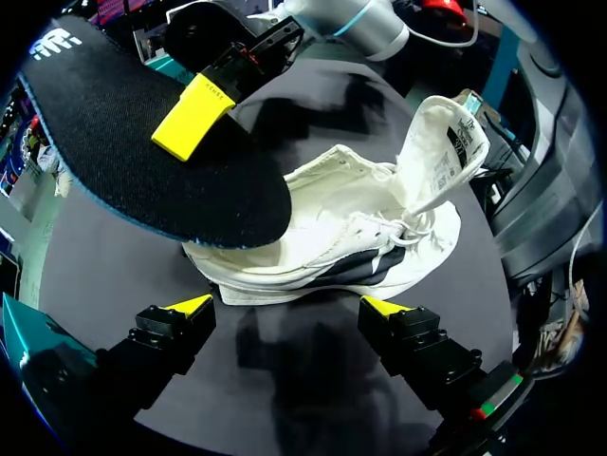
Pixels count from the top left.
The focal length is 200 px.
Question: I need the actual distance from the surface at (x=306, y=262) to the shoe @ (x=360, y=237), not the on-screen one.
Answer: 3.5 cm

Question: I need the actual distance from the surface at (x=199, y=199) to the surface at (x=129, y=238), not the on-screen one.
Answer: 24.1 cm

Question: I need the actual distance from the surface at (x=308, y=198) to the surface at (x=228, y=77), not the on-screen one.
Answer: 11.0 cm

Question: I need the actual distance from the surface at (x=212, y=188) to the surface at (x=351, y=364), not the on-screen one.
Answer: 19.2 cm

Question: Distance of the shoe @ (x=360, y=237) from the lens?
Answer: 11.2 cm

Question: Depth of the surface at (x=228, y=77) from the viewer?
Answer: 8.3 cm

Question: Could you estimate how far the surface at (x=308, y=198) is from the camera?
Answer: 16.3 cm

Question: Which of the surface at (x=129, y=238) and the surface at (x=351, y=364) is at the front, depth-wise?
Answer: The surface at (x=351, y=364)

